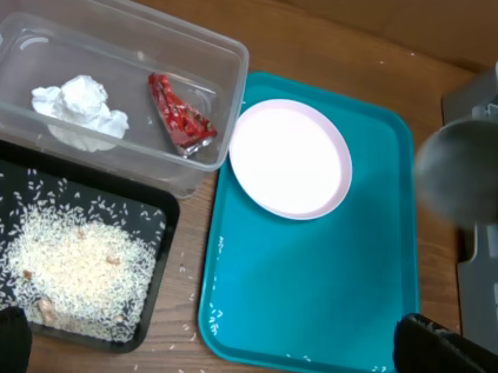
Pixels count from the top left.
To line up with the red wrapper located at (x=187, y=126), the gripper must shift left.
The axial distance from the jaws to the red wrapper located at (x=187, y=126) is 419 millimetres.
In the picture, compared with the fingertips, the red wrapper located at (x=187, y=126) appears higher.
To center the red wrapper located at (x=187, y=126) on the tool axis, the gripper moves 35 millimetres left and 69 millimetres down.
